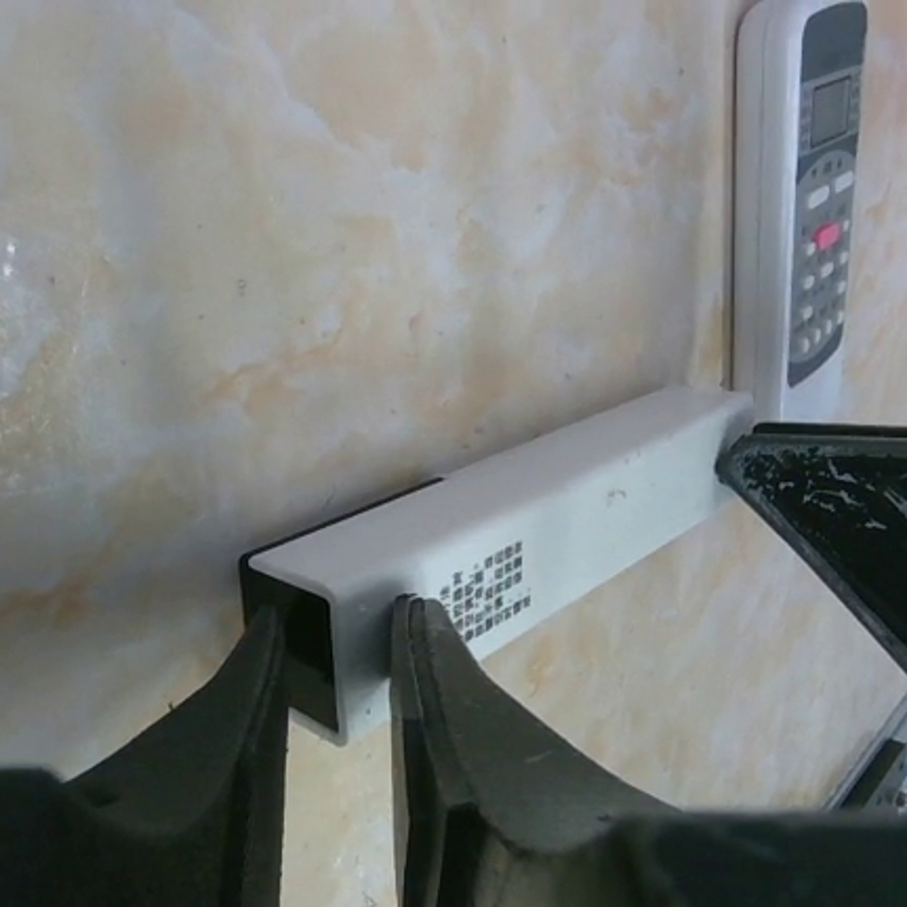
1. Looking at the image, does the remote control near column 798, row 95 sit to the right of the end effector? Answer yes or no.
Yes
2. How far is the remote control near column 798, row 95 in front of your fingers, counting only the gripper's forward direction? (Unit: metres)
0.153
